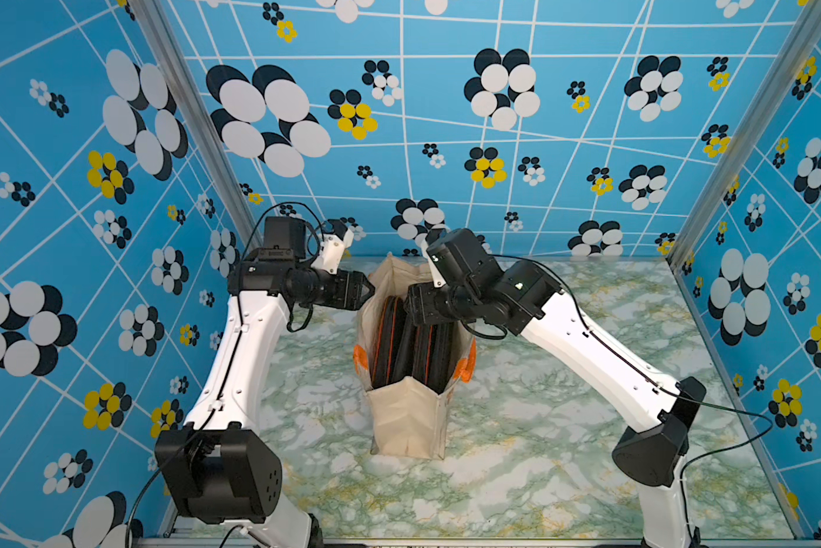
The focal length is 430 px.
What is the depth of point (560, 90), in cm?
91.1
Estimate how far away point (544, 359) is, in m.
1.027
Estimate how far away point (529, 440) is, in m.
0.898
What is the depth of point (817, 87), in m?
0.800
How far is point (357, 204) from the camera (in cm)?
114.0
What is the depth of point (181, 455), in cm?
41.8
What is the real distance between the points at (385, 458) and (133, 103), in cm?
80.0
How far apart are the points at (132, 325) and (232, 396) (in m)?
0.453
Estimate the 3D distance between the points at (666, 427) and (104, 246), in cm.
85.0
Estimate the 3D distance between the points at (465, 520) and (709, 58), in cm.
101.1
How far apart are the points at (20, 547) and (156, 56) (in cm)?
82.3
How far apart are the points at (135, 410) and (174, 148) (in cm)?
51.8
